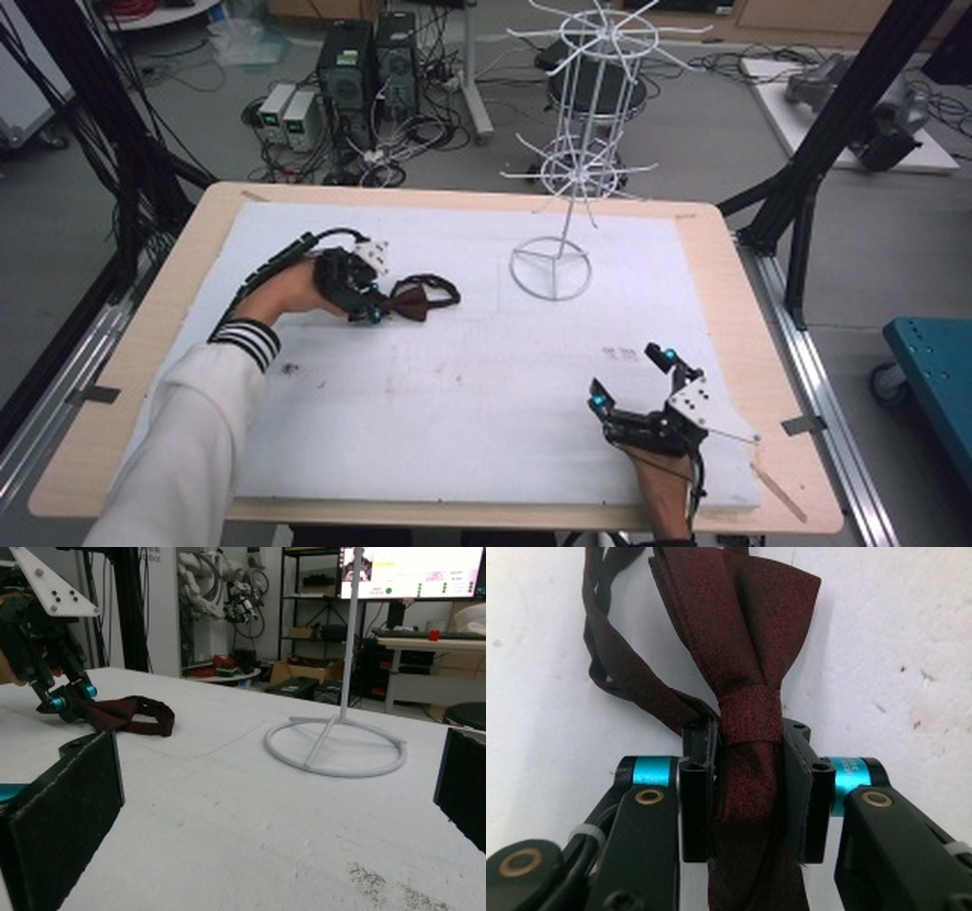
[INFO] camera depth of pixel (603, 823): 0.068 m
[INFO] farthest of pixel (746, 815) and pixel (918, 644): Pixel (918, 644)
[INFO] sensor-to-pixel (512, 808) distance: 0.116 m
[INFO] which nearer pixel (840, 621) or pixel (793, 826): Pixel (793, 826)
